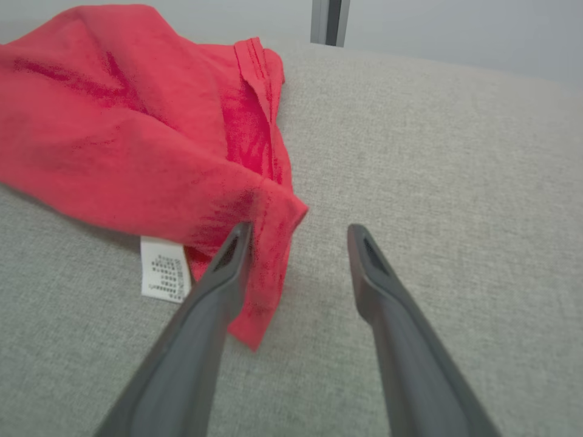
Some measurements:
Width across the white care label, please. Give it in cm.
=> 2.1 cm
Tell me: the white care label or the red cloth @ (74, 123), which is nearer the camera?
Options: the white care label | the red cloth
=> the white care label
